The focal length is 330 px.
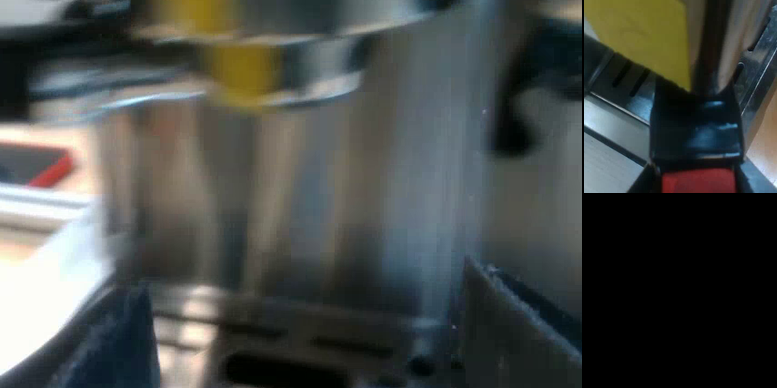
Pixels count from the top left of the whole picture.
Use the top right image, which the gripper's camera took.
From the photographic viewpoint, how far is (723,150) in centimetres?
9.0

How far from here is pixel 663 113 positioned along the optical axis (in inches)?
3.65

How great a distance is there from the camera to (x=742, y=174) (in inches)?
3.82

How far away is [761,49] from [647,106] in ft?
0.337

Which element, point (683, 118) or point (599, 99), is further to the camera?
point (599, 99)

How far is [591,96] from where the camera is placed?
25.7 cm

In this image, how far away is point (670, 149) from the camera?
0.292ft

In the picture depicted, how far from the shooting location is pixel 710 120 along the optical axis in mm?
92

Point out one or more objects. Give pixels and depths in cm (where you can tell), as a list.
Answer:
- yellow label [635,24]
- slotted drip tray [621,81]: 25.9 cm

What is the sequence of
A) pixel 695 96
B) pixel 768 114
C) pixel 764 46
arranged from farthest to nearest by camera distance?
pixel 768 114, pixel 764 46, pixel 695 96

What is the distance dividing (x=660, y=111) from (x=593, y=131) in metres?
0.172

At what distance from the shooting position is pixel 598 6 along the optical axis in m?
0.064

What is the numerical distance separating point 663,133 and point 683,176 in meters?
0.013

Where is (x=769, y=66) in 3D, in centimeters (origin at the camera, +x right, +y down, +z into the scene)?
(7.1, -2.4, 26.3)

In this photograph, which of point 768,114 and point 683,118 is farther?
point 768,114

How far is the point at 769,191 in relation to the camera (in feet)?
0.287

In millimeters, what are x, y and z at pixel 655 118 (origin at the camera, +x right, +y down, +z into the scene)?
(-7, 6, 92)

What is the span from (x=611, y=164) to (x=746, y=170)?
0.539 feet
